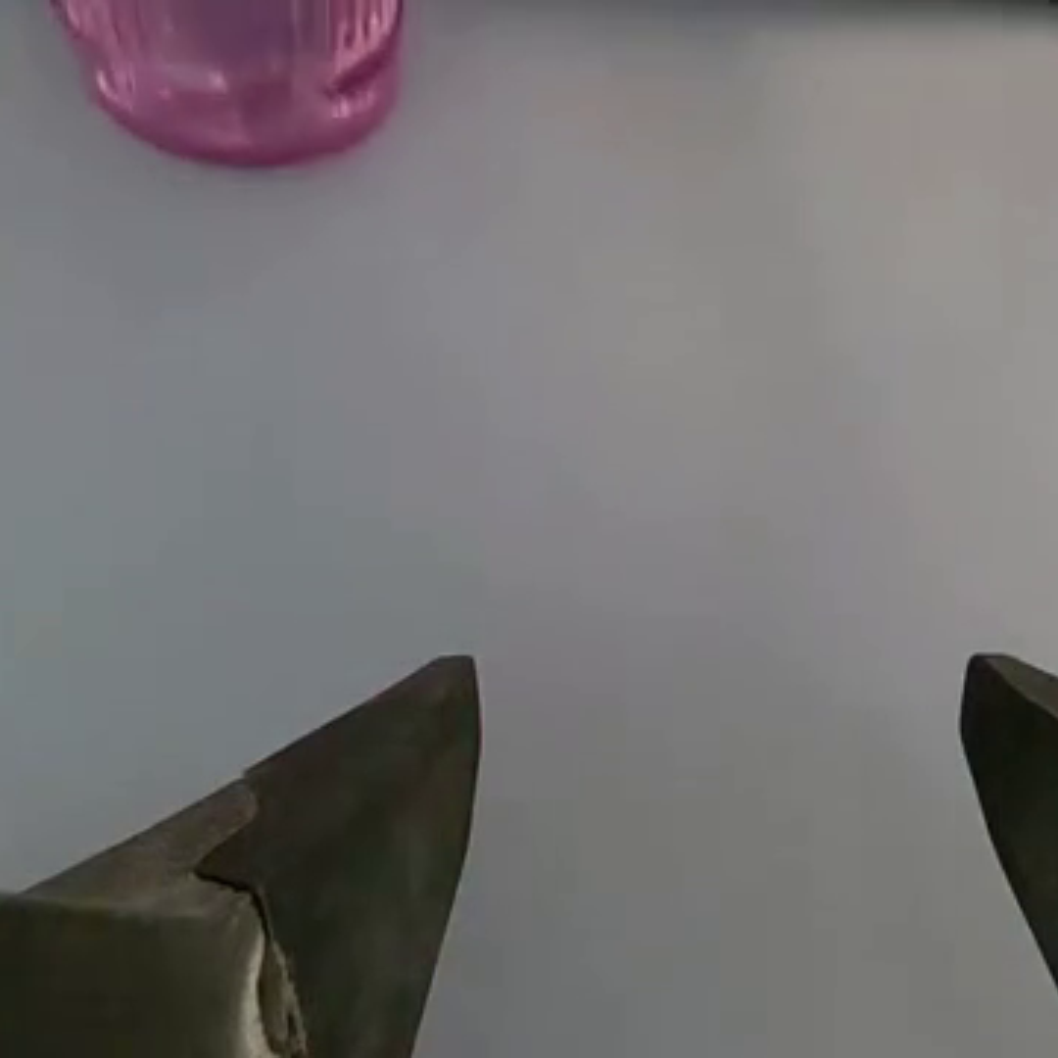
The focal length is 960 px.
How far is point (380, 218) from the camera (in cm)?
19.2
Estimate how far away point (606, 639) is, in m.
0.165
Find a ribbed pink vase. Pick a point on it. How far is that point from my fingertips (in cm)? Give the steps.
Where the fingertips would meet: at (723, 705), depth ≈ 11.0 cm
Ribbed pink vase: at (251, 83), depth ≈ 18.0 cm
Ahead = object depth − fingertip depth = 18.0 − 11.0 = 7.0 cm
Right of the fingertips ≈ -8.3 cm
Down from the fingertips ≈ -10.6 cm
Total distance = √(ahead² + right² + down²) = √(7.0² + (-8.3)² + (-10.6)²) = 15.2 cm
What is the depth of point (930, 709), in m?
0.175
